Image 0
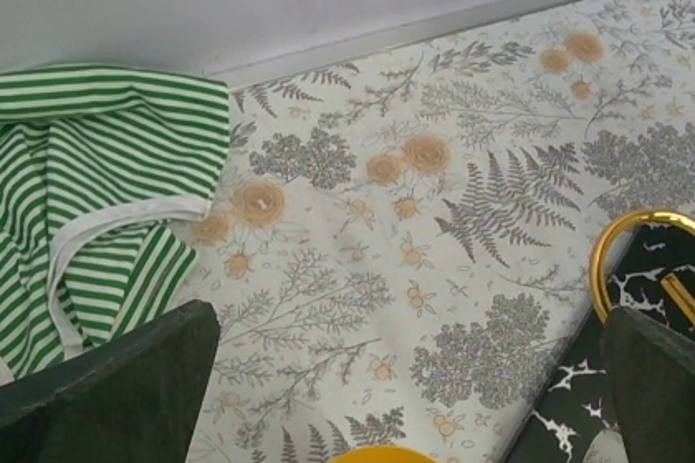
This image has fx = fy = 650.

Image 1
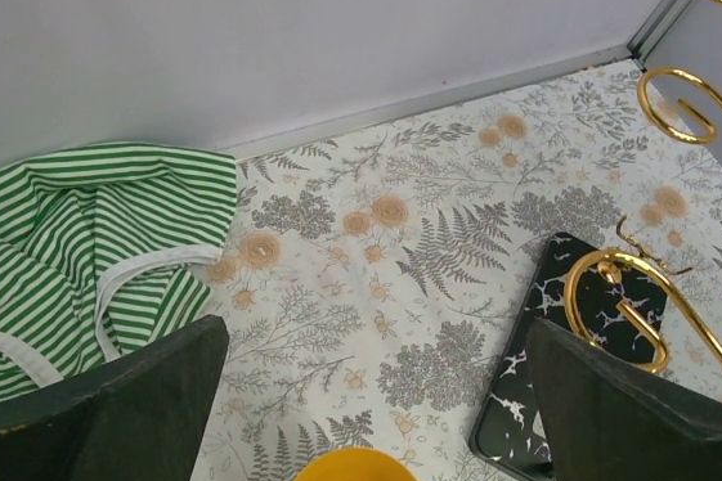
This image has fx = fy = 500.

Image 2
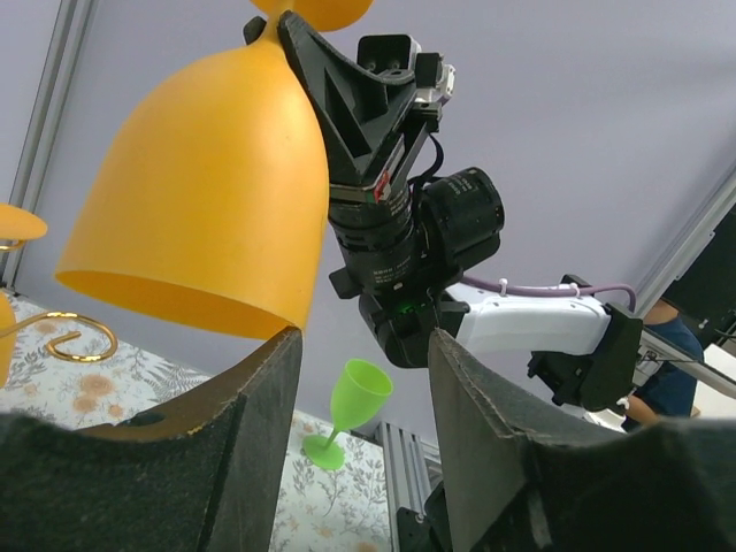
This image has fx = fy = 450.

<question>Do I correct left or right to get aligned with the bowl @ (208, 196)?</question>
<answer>Left</answer>
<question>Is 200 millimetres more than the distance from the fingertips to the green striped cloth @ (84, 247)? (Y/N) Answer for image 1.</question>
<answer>N</answer>
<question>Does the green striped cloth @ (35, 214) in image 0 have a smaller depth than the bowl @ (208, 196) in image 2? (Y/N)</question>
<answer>N</answer>
